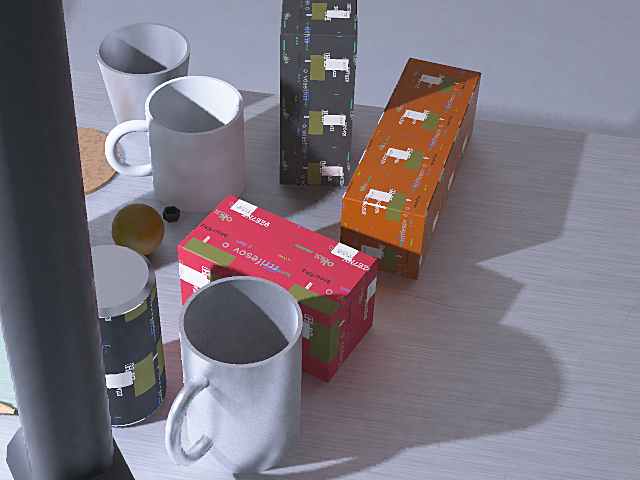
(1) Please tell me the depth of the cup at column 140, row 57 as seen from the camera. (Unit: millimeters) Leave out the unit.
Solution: 1043
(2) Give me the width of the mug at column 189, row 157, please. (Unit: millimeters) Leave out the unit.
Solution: 114
